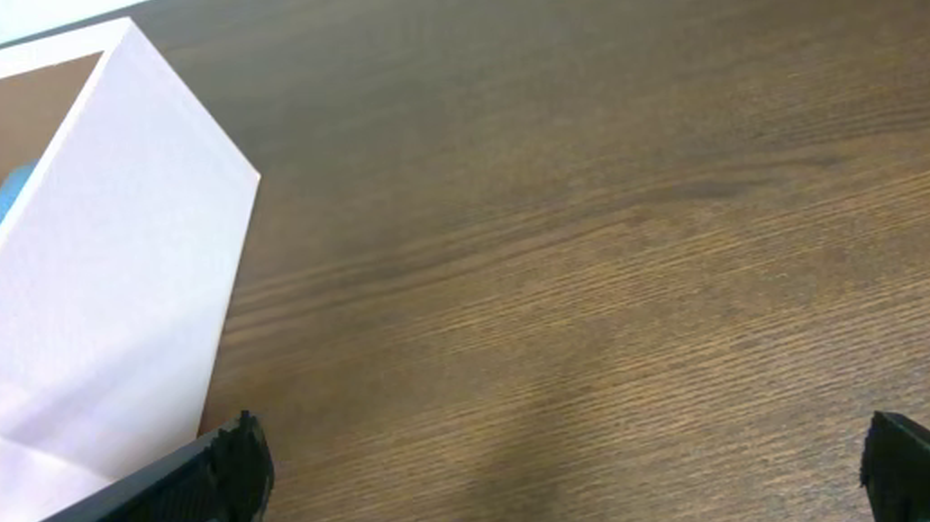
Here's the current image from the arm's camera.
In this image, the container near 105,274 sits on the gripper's left.
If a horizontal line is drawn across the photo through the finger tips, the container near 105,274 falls above it.
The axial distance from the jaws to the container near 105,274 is 115 mm.
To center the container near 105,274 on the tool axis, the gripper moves 165 mm to the left and 30 mm down.
